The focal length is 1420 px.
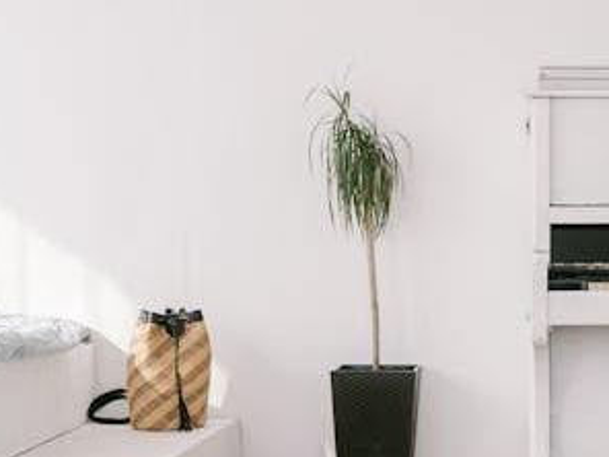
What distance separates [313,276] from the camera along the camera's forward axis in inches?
187

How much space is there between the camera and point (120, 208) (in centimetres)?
487

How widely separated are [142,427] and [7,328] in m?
0.52

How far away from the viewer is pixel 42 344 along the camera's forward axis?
4341 millimetres

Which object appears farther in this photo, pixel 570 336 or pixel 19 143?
pixel 19 143

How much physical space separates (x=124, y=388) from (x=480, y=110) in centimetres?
151

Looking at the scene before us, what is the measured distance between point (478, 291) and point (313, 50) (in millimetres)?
964

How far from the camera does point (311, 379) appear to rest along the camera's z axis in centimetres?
475

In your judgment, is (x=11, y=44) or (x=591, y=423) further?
(x=11, y=44)

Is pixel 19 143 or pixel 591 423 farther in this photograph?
pixel 19 143

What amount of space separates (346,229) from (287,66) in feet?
1.89

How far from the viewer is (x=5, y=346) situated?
411 centimetres

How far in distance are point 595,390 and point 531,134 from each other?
78 cm

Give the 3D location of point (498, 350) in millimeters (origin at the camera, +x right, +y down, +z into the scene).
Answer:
(637, 403, 4624)

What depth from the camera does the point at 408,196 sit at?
466 cm

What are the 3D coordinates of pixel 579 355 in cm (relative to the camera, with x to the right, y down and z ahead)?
(81, 38, 415)

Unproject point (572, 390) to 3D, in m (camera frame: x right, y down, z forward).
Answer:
(0.80, 0.48, 4.16)

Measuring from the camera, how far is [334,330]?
4730 mm

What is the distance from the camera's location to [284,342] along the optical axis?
4.76 m

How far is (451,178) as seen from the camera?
15.2ft

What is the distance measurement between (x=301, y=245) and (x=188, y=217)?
15.5 inches
